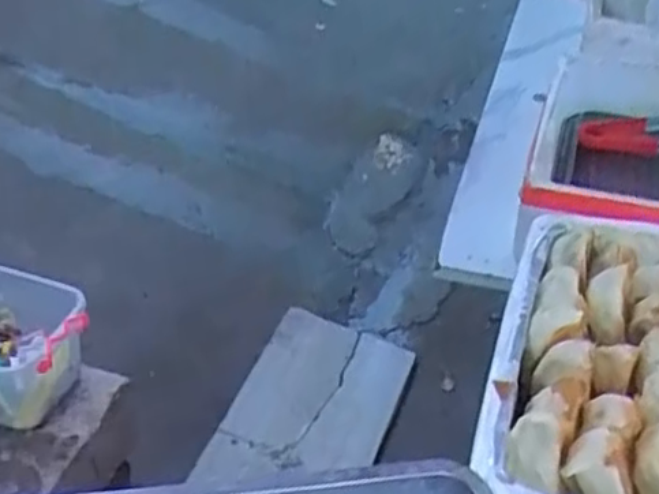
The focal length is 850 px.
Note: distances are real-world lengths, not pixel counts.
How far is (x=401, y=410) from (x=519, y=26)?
0.774m

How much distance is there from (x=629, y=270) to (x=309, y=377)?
3.307ft

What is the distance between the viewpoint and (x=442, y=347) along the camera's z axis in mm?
1759

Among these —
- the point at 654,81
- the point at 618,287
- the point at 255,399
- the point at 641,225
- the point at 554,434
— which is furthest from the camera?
the point at 255,399

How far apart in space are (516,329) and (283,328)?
3.457ft

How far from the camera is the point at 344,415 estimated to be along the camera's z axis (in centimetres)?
169.2

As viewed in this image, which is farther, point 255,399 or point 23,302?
point 255,399

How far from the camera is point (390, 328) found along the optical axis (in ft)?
6.113

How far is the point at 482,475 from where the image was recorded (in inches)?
25.85

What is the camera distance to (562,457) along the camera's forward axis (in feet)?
2.217

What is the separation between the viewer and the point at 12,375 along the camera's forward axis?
3.975 feet

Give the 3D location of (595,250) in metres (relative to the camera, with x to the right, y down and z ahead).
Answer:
(0.274, 0.004, 0.869)

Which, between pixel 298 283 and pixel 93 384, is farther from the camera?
pixel 298 283

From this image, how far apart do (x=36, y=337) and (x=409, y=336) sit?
31.50 inches

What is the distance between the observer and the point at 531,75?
1261mm

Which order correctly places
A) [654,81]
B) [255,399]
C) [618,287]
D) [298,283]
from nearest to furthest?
[618,287] < [654,81] < [255,399] < [298,283]

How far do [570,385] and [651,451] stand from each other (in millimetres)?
79

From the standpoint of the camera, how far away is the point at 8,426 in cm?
130.9

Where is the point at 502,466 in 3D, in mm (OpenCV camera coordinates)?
(138, 175, 675)

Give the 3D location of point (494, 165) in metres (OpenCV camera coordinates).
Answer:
(0.232, -0.114, 1.186)

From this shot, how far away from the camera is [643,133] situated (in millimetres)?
1110

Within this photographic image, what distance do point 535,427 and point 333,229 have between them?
1.344m
